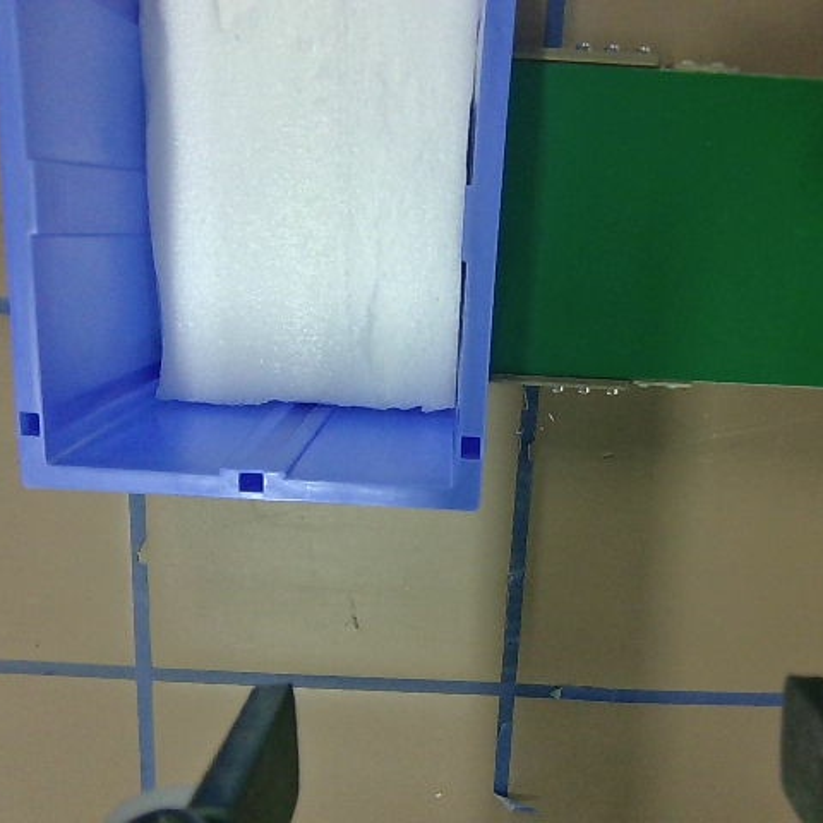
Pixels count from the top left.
Aim at the green conveyor belt located at (708,227) image vertical direction ... up
the green conveyor belt located at (708,227) lateral side ... right
end effector to the green conveyor belt located at (708,227) axial ... 0.246 m
